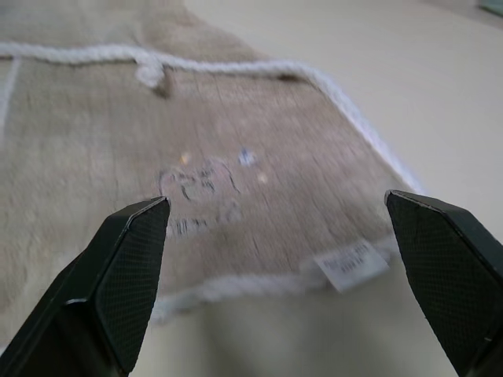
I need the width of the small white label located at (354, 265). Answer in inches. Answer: Around 0.7 in across.
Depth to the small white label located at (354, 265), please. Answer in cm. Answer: 13.7 cm or so.
